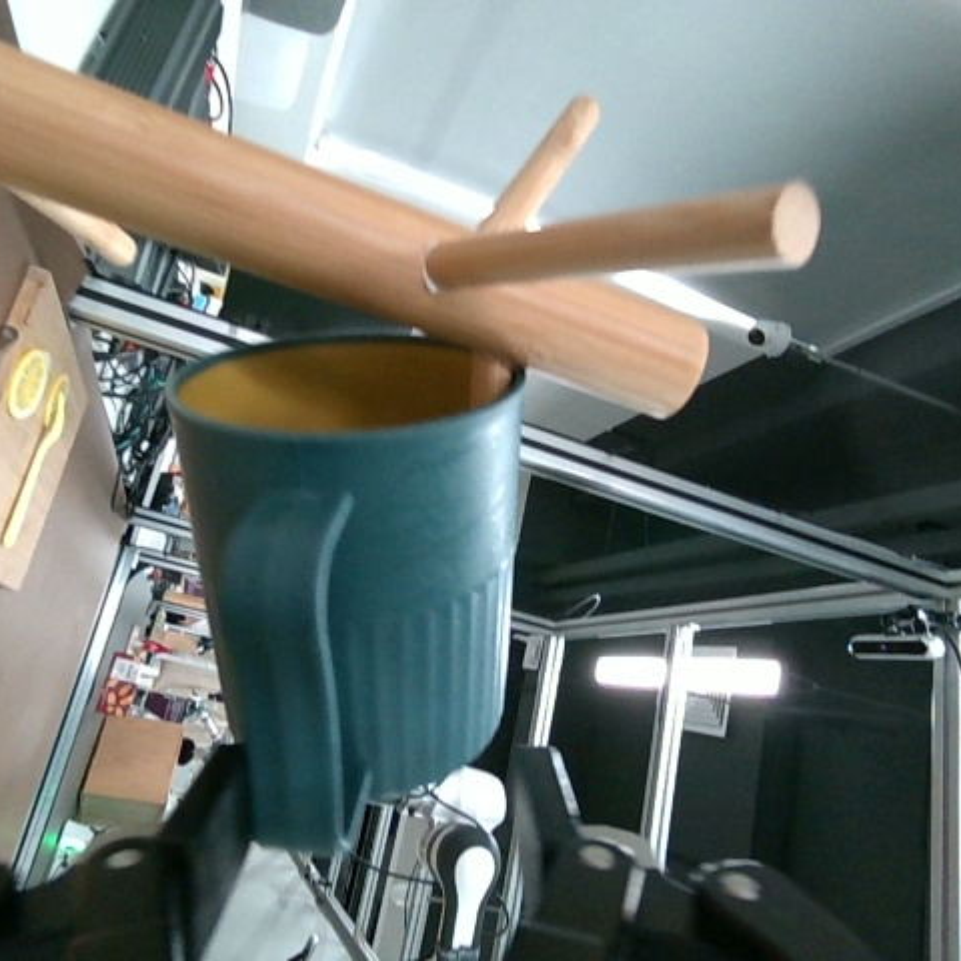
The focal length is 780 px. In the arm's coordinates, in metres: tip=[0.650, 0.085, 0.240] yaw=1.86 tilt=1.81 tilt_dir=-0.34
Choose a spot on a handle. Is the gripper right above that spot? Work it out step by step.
Handle: at (275, 585)
Where the gripper would land: left of the picture
Offset right in the picture ≈ 0.059 m
Offset up in the picture ≈ 0.003 m
Picture right, in the arm's axes = (cos(yaw), sin(yaw)) = (cos(1.86), sin(1.86)) = (-0.285, 0.958)
Picture up, in the arm's axes = (-sin(yaw), cos(yaw)) = (-0.958, -0.285)
Move = offset right × picture right + offset up × picture up = 0.059 × (-0.285, 0.958) + 0.003 × (-0.958, -0.285) = (-0.020, 0.056) m
Goal = tip + move = (0.650, 0.085) + (-0.020, 0.056) = (0.630, 0.141) m
Distance to move = √((-0.020)² + 0.056²) = 0.059 m
Lined up (within 0.02 m)? 0.059 ≥ 0.02, so no
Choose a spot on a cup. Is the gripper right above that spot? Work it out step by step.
Cup: at (351, 465)
Where the gripper would land: left of the picture
Offset right in the picture ≈ 0.073 m
Offset up in the picture ≈ -0.012 m
Picture right, in the arm's axes = (cos(yaw), sin(yaw)) = (cos(1.86), sin(1.86)) = (-0.285, 0.958)
Picture up, in the arm's axes = (-sin(yaw), cos(yaw)) = (-0.958, -0.285)
Move = offset right × picture right + offset up × picture up = 0.073 × (-0.285, 0.958) + (-0.012) × (-0.958, -0.285) = (-0.009, 0.073) m
Goal = tip + move = (0.650, 0.085) + (-0.009, 0.073) = (0.641, 0.158) m
Distance to move = √((-0.009)² + 0.073²) = 0.074 m
Lined up (within 0.02 m)? 0.074 ≥ 0.02, so no
